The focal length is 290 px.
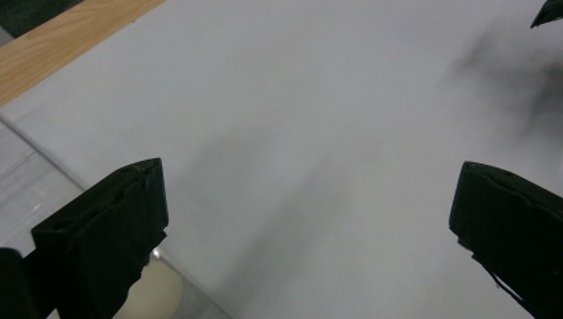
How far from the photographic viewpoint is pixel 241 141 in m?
0.25

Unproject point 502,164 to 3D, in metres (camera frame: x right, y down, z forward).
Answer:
(0.205, 0.005, 0.263)

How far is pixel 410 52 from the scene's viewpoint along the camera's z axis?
1.046 ft

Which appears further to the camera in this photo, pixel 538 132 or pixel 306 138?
pixel 538 132

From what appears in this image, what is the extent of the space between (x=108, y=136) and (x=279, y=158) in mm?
149

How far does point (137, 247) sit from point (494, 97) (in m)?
0.35

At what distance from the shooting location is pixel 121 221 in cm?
6.7

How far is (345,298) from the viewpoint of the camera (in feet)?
0.67

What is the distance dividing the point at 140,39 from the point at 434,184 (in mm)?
322

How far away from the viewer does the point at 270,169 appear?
24.4cm

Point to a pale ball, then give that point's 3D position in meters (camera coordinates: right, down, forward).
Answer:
[156, 294], at (-0.085, 0.092, 0.195)

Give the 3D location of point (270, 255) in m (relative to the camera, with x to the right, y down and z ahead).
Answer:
(-0.007, 0.072, 0.213)

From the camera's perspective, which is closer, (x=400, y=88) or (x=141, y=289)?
(x=141, y=289)

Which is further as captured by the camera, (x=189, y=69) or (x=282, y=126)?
(x=189, y=69)

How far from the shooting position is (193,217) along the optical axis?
0.22m

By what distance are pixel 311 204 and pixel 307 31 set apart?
0.20 m

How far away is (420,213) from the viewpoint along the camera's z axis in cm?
23.6

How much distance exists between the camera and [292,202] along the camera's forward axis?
0.23 meters
